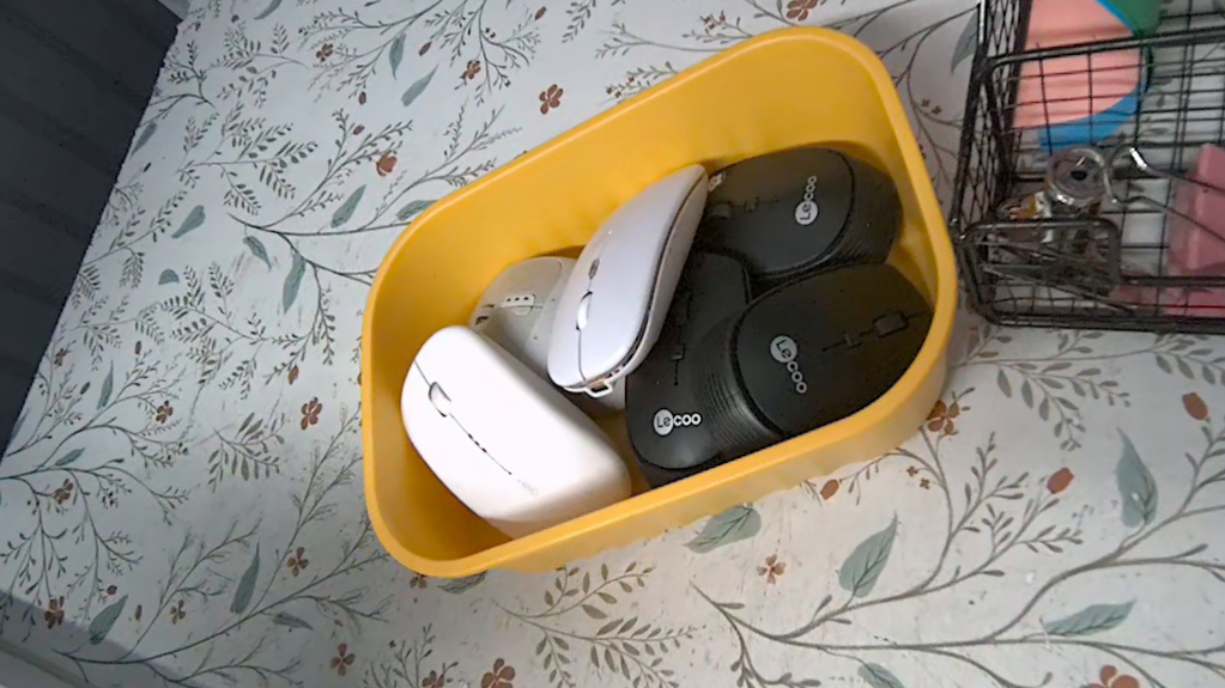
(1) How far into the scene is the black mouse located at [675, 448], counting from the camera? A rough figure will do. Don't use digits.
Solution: twelve inches
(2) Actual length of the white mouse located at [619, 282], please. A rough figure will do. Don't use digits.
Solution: four inches
